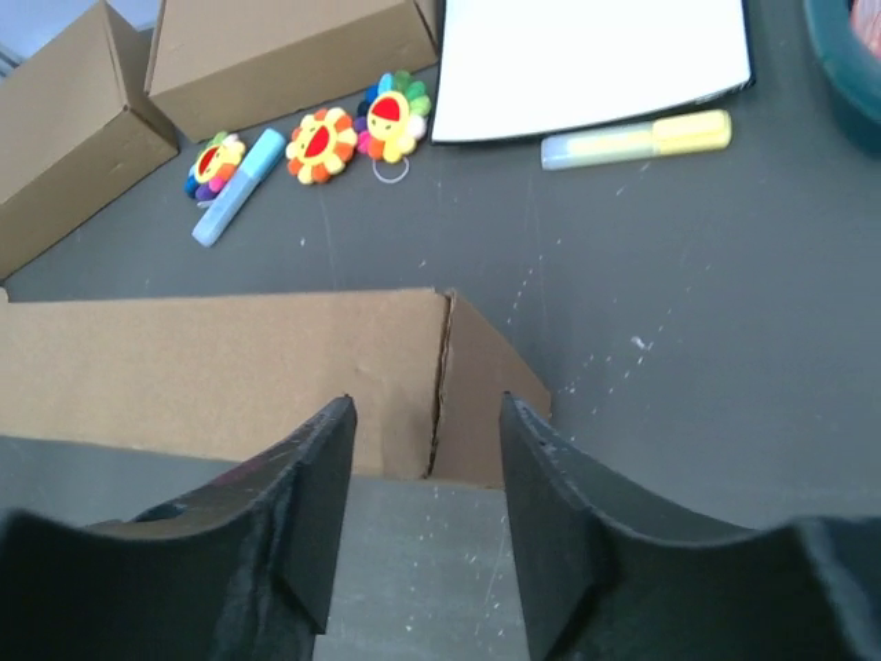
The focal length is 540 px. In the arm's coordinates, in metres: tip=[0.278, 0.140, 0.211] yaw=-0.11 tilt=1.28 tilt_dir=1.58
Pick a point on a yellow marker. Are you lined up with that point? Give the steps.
Yellow marker: at (698, 131)
Spot straight below the gripper: (456, 426)
Error right in the image ≈ 0.111 m
Error up in the image ≈ 0.204 m
Image right, in the arm's axes = (cos(yaw), sin(yaw)) = (cos(-0.11), sin(-0.11)) = (0.994, -0.110)
Image up, in the arm's axes = (-sin(yaw), cos(yaw)) = (0.110, 0.994)
Move = error right * image right + error up * image up = 0.111 * (0.994, -0.110) + 0.204 * (0.110, 0.994) = (0.133, 0.191) m
New position = tip + move = (0.278, 0.140) + (0.133, 0.191) = (0.411, 0.331) m
Distance to move = sqrt(0.133^2 + 0.191^2) = 0.233 m
Lined up (within 0.02 m)? 0.233 >= 0.02, so no
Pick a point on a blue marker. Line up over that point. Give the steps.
Blue marker: at (264, 154)
Spot straight below the gripper: (456, 426)
Error right in the image ≈ -0.220 m
Error up in the image ≈ 0.282 m
Image right, in the arm's axes = (cos(yaw), sin(yaw)) = (cos(-0.11), sin(-0.11)) = (0.994, -0.110)
Image up, in the arm's axes = (-sin(yaw), cos(yaw)) = (0.110, 0.994)
Move = error right * image right + error up * image up = -0.220 * (0.994, -0.110) + 0.282 * (0.110, 0.994) = (-0.188, 0.305) m
New position = tip + move = (0.278, 0.140) + (-0.188, 0.305) = (0.090, 0.445) m
Distance to move = sqrt((-0.188)^2 + 0.305^2) = 0.358 m
Lined up before the move (within 0.02 m)? 0.358 >= 0.02, so no
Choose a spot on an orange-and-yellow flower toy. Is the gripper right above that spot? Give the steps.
Orange-and-yellow flower toy: at (322, 143)
Spot straight below the gripper: (456, 426)
Error right in the image ≈ -0.160 m
Error up in the image ≈ 0.272 m
Image right, in the arm's axes = (cos(yaw), sin(yaw)) = (cos(-0.11), sin(-0.11)) = (0.994, -0.110)
Image up, in the arm's axes = (-sin(yaw), cos(yaw)) = (0.110, 0.994)
Move = error right * image right + error up * image up = -0.160 * (0.994, -0.110) + 0.272 * (0.110, 0.994) = (-0.129, 0.288) m
New position = tip + move = (0.278, 0.140) + (-0.129, 0.288) = (0.149, 0.428) m
Distance to move = sqrt((-0.129)^2 + 0.288^2) = 0.316 m
Lined up (within 0.02 m)? 0.316 >= 0.02, so no
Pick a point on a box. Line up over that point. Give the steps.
Box: at (234, 65)
Spot straight below the gripper: (456, 426)
Error right in the image ≈ -0.222 m
Error up in the image ≈ 0.337 m
Image right, in the arm's axes = (cos(yaw), sin(yaw)) = (cos(-0.11), sin(-0.11)) = (0.994, -0.110)
Image up, in the arm's axes = (-sin(yaw), cos(yaw)) = (0.110, 0.994)
Move = error right * image right + error up * image up = -0.222 * (0.994, -0.110) + 0.337 * (0.110, 0.994) = (-0.184, 0.359) m
New position = tip + move = (0.278, 0.140) + (-0.184, 0.359) = (0.094, 0.499) m
Distance to move = sqrt((-0.184)^2 + 0.359^2) = 0.403 m
Lined up before the move (within 0.02 m)? 0.403 >= 0.02, so no
